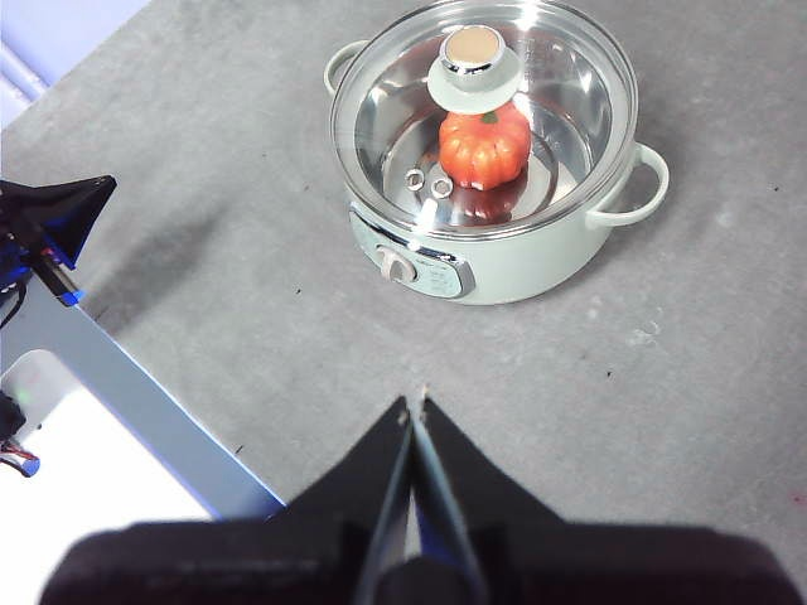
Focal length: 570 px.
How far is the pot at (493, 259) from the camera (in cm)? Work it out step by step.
Physical size ~ 23.2 cm
Edges: (348, 197), (637, 95)
Apparent size = sqrt((637 - 348)**2 + (197 - 95)**2) = 306 px
Depth = focal length * physical size / apparent size = 570 * 23.2 / 306 = 43.2 cm
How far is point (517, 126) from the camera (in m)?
0.472
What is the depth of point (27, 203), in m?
0.451
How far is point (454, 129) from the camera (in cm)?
48.1
